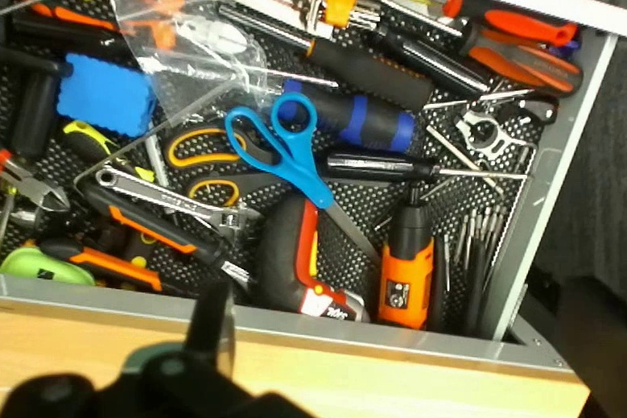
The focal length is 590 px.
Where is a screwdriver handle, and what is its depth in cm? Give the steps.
Pixel: (369, 71)
Opposite edges: (310, 47), (428, 98)
Apparent size = sqrt((428 - 310)**2 + (98 - 47)**2) = 129 px
Real size ~ 11.2 cm
Distance = focal length * real size / apparent size = 590 * 11.2 / 129 = 51.2 cm
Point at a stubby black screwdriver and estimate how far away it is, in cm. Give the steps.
Pixel: (376, 166)
Opposite edges: (318, 162), (526, 175)
Apparent size = sqrt((526 - 318)**2 + (175 - 162)**2) = 208 px
Real size ~ 20.8 cm
Distance = focal length * real size / apparent size = 590 * 20.8 / 208 = 59.0 cm
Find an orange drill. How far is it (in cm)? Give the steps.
Pixel: (408, 252)
Opposite edges: (402, 325), (413, 187)
Apparent size = sqrt((413 - 402)**2 + (325 - 187)**2) = 138 px
Real size ~ 13.6 cm
Distance = focal length * real size / apparent size = 590 * 13.6 / 138 = 58.1 cm
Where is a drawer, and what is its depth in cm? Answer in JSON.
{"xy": [332, 337], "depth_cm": 53.2}
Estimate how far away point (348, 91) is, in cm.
53.0
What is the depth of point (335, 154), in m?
0.54
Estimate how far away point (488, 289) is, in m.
0.62
